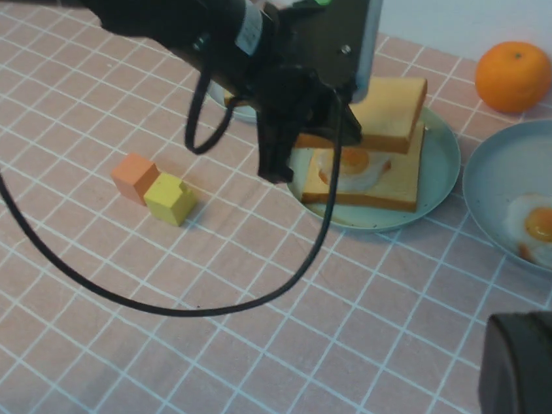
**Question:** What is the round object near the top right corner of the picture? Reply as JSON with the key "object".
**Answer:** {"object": "orange"}

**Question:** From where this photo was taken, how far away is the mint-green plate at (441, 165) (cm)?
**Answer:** 62.0 centimeters

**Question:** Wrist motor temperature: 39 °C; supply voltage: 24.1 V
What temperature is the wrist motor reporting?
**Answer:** 39 °C

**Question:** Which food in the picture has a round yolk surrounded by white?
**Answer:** A fried egg

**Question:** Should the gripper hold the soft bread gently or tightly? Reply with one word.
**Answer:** Gently

